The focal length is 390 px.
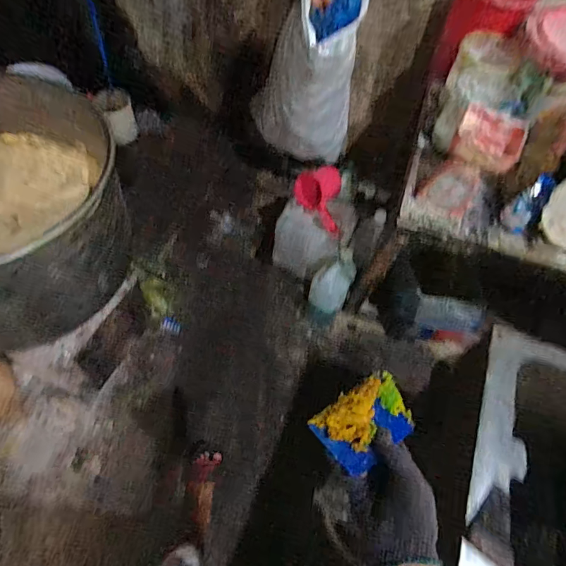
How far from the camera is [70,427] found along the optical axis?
1.285 meters

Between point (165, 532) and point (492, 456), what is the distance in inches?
43.41

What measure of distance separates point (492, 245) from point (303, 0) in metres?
0.882

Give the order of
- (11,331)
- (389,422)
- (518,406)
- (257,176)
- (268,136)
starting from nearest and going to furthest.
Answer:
(389,422), (518,406), (11,331), (268,136), (257,176)

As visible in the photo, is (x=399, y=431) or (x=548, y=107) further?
(x=548, y=107)

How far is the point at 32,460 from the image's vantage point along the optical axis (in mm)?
1234

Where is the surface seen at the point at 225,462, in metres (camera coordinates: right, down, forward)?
(-0.215, 0.668, 1.371)

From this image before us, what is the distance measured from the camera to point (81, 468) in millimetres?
1267

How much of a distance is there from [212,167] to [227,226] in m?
0.478

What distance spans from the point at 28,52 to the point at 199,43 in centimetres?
81.2

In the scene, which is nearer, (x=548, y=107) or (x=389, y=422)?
(x=389, y=422)

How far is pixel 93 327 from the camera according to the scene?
1.137m

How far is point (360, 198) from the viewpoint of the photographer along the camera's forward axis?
6.492ft

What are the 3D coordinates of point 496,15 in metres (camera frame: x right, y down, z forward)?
(0.585, -0.728, 1.235)

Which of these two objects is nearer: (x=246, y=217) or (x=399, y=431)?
(x=399, y=431)

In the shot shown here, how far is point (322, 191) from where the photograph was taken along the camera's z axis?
1.606m

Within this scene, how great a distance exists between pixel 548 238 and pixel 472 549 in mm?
804

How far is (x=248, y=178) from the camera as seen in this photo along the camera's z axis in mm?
2165

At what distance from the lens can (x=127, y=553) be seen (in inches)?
46.35

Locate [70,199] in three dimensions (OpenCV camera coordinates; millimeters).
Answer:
(-628, -239, 1150)

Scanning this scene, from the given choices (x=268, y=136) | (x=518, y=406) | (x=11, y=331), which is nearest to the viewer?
(x=518, y=406)

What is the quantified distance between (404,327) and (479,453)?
3.238ft

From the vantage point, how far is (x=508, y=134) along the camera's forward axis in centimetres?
103.4
